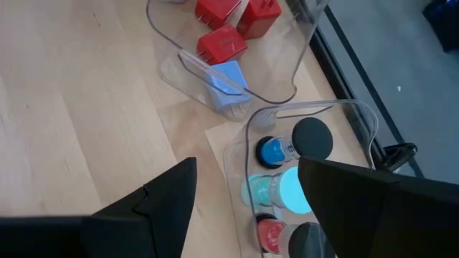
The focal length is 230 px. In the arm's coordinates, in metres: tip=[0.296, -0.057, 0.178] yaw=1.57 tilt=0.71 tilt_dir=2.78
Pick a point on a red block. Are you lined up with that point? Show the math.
Red block: pixel (222, 46)
Spot straight below the gripper: (191, 187)
Error right in the image ≈ 0.029 m
Error up in the image ≈ 0.185 m
Image right, in the arm's axes = (cos(yaw), sin(yaw)) = (cos(1.57), sin(1.57)) = (0.001, 1.000)
Image up, in the arm's axes = (-sin(yaw), cos(yaw)) = (-1.000, 0.001)
Move = error right × image right + error up × image up = 0.029 × (0.001, 1.000) + 0.185 × (-1.000, 0.001) = (-0.185, 0.029) m
Goal = tip + move = (0.296, -0.057) + (-0.185, 0.029) = (0.111, -0.028) m
Length of the move = √((-0.185)² + 0.029²) = 0.187 m
Lined up (within 0.02 m)? 0.187 ≥ 0.02, so no
